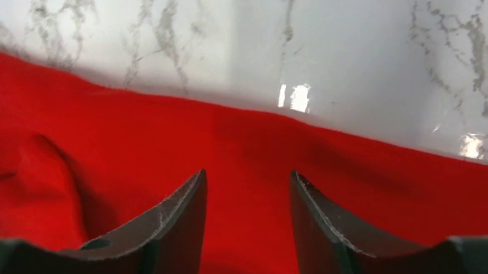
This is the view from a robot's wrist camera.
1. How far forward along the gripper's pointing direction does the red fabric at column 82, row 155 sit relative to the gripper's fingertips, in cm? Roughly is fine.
That'd be 5 cm.
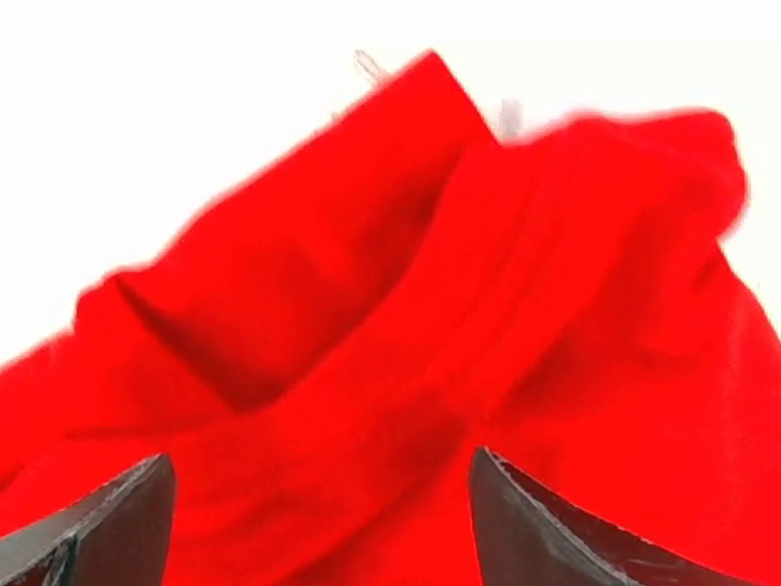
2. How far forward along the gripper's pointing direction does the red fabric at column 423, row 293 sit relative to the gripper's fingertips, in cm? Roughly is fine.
That'd be 3 cm.
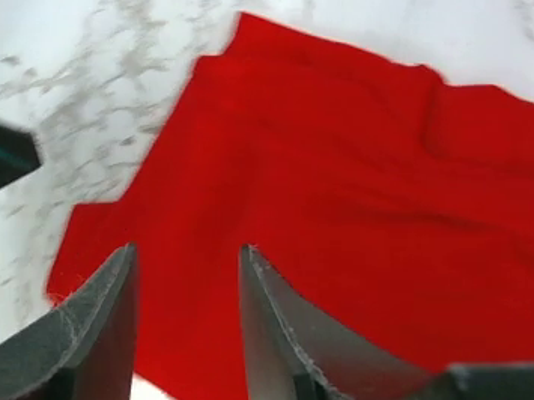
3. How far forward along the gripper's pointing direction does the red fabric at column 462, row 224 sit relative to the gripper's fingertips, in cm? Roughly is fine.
That'd be 8 cm.
